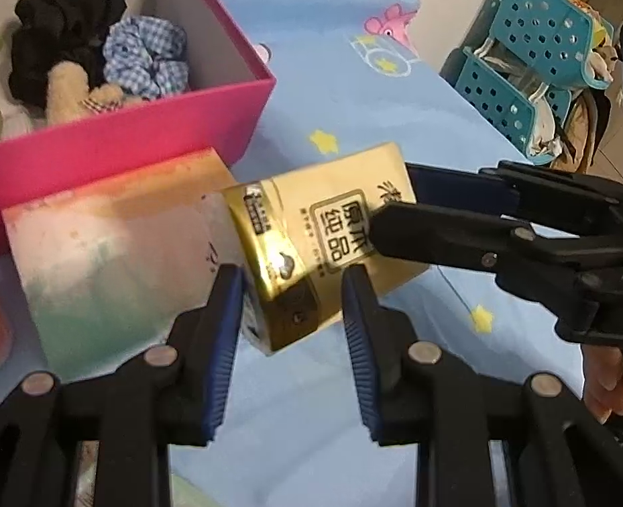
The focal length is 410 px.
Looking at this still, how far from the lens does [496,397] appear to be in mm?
76

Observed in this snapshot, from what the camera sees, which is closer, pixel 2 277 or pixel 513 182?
pixel 513 182

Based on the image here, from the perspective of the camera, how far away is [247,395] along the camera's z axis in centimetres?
21.3

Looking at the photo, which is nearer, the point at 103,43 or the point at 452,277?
the point at 103,43

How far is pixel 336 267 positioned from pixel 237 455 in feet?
0.416

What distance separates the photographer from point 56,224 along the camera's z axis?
162 mm

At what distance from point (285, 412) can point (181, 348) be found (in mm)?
146

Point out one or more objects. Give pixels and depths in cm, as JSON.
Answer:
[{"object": "gold tissue pack", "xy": [322, 243], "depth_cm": 13.2}, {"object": "pastel tissue box", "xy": [115, 250], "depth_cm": 16.7}, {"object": "blue checked scrunchie", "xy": [145, 55], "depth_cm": 24.5}, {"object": "pink box", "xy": [41, 162], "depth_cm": 15.1}, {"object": "small beige plush", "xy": [71, 92], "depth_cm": 18.7}]

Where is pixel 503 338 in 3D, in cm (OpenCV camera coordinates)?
(14.8, 7.1, 29.3)

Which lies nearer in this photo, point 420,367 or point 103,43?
point 420,367

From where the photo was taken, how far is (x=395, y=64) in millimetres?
452

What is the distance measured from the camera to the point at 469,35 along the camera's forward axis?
753 millimetres

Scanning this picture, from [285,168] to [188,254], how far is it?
14.1 centimetres

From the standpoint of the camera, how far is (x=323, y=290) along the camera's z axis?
5.20 inches

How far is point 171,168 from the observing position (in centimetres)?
20.4

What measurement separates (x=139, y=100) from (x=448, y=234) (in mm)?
207

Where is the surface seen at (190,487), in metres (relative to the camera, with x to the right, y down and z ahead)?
(-0.055, 0.116, 0.171)

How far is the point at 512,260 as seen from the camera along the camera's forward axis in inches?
4.59
